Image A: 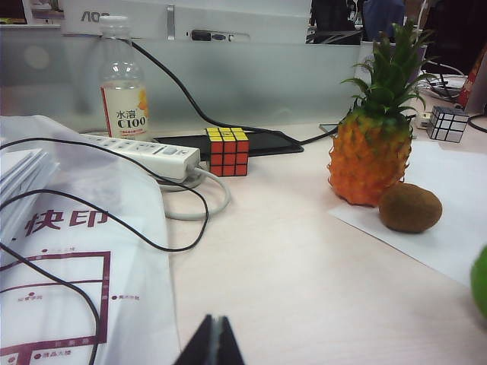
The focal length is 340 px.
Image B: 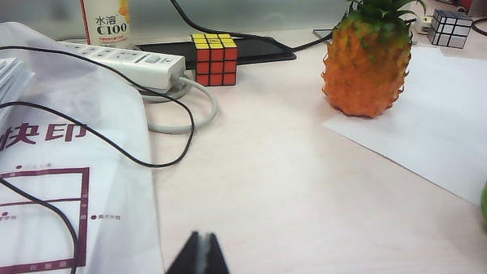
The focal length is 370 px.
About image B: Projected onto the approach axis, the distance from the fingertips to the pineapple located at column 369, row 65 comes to 32.3 cm.
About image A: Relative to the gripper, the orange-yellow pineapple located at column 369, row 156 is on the right.
